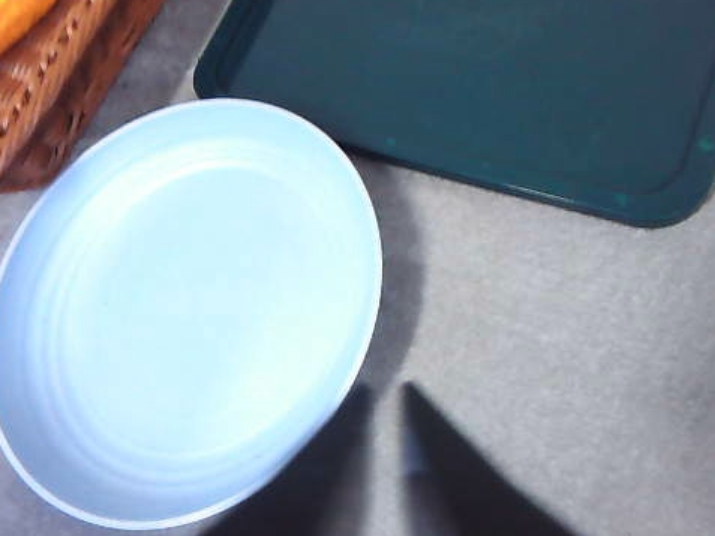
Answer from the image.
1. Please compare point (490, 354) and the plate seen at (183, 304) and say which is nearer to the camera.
Point (490, 354)
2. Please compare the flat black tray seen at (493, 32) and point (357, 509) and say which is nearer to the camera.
Point (357, 509)
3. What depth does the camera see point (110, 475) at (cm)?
31.4 cm
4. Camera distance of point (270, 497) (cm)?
8.3 cm
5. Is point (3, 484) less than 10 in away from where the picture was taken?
Nope
